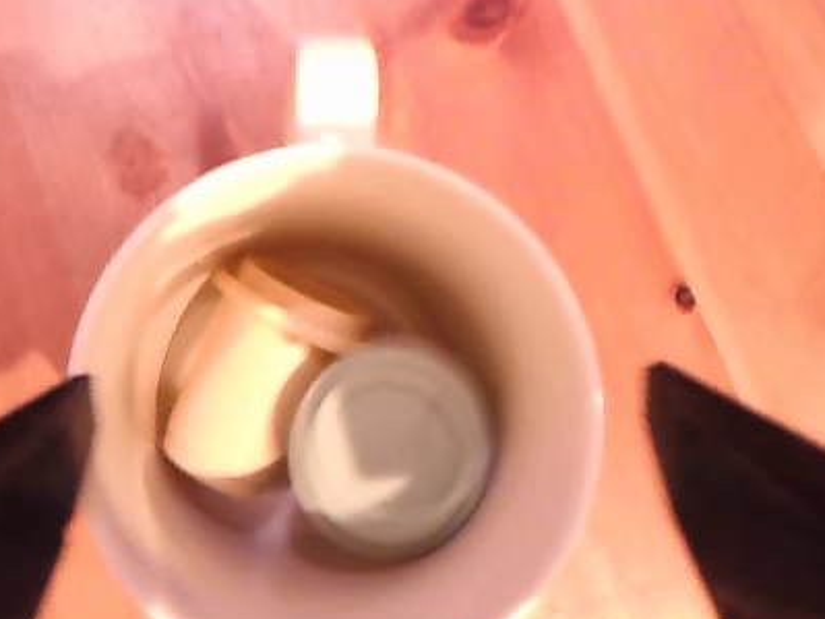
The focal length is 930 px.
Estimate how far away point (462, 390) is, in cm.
17.7
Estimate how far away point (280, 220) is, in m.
0.176
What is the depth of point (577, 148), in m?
0.236
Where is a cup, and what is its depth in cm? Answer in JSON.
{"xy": [234, 586], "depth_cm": 15.6}
